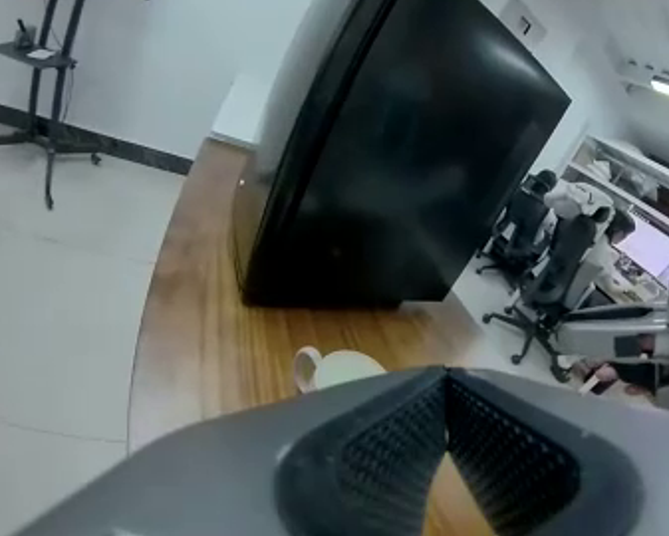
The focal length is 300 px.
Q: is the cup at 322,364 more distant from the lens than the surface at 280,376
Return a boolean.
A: False
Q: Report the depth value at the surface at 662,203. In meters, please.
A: Approximately 2.431 meters
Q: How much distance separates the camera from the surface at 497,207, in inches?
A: Approximately 17.7 inches
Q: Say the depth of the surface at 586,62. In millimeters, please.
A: Approximately 1715 millimeters
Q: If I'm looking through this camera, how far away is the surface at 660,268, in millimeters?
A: Approximately 1409 millimeters
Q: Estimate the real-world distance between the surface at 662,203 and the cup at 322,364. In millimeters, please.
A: Approximately 4972 millimeters
